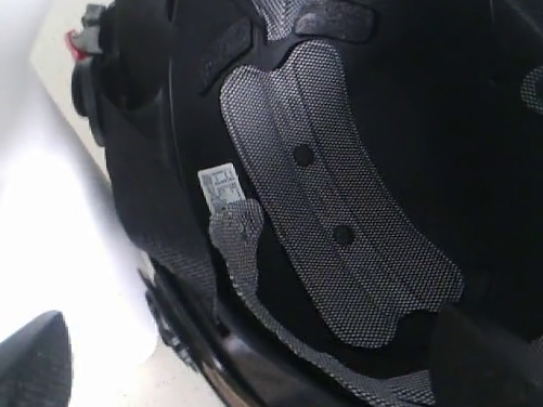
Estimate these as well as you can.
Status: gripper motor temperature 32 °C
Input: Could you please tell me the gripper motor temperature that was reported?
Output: It is 32 °C.
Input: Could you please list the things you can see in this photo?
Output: I can see a black padded item that looks like the inside of a helmet, a small white label, a strap, a pale surface, and dark gripper tips at the lower edges.
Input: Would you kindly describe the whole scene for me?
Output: The view is a close-up of a black item with textured grey padding, which looks like the inside of a helmet. A strap runs along its lower left side, near a small white printed label. A bright, pale area fills the left side, and dark gripper tips show at the bottom corners.
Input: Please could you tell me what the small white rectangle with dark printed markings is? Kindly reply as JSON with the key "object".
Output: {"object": "label"}
Input: From the viewpoint of this shot, is the point at x=250, y=129 under 200 mm away? Answer yes or no.
Output: no
Input: Let me know the depth of the point at x=327, y=140. Give it in millimeters. A rough figure will do. Just the number.
Output: 306
Input: How far is the point at x=454, y=195 from the point at x=250, y=129 in millimeters? A rough figure will do. Just the number.
Output: 116
Input: In the actual world, the black helmet @ x=340, y=126 is how far from the point at x=278, y=184 in millimeters? A rough figure will do. Just the number.
Output: 53
